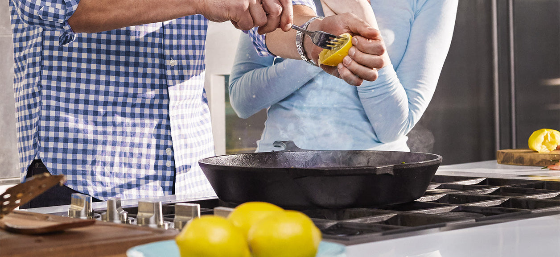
- the metal fork span across (meters): 0.02
- point-to-point distance the metal fork located at (321, 38)–the yellow lemon located at (251, 214) (meters): 0.54
- the lemon half located at (336, 52) camera distance (meters): 1.33
- direct distance the silver wristwatch located at (301, 41)–the lemon half located at (336, 52) (meters): 0.13
